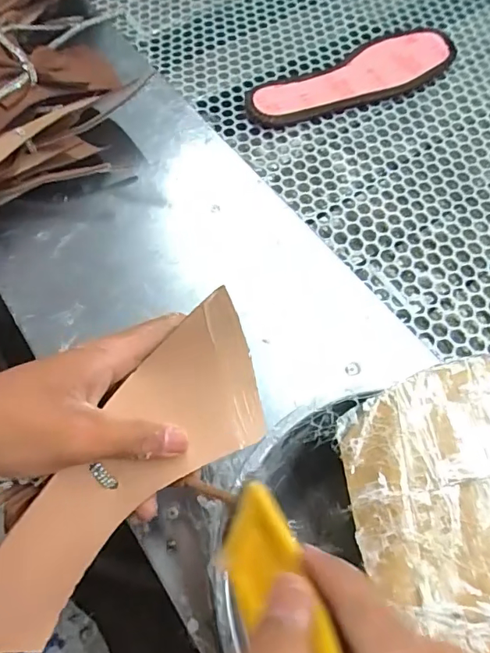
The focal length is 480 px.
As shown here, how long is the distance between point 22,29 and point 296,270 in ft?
1.304

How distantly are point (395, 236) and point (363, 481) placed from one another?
253 mm

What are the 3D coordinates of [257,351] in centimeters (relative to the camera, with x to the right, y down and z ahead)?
(0.9, 1.9, 36.2)

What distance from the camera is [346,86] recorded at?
524mm

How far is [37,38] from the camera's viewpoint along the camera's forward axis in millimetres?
509

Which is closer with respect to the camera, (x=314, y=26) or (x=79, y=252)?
(x=79, y=252)

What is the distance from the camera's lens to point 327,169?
47.4 centimetres

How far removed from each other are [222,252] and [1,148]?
0.216 m

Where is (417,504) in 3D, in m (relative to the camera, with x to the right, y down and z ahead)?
(0.091, 0.094, 0.253)

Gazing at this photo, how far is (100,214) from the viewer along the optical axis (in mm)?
424

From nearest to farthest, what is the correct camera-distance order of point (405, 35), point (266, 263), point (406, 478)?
point (406, 478), point (266, 263), point (405, 35)

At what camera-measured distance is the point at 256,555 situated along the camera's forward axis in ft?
0.654

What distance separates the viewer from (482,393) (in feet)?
0.919

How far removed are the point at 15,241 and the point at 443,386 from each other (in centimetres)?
35.8

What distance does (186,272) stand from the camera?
401 mm

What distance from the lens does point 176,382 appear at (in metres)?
0.265

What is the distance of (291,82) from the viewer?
1.724 ft

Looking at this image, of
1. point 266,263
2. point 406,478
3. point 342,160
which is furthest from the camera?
point 342,160

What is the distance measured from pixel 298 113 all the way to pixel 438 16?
25.3 cm

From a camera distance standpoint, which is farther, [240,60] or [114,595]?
[240,60]

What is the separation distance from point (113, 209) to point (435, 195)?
30.3cm

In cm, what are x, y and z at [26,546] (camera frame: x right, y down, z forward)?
(-10.0, 10.1, 21.9)

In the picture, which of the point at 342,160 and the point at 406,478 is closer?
the point at 406,478
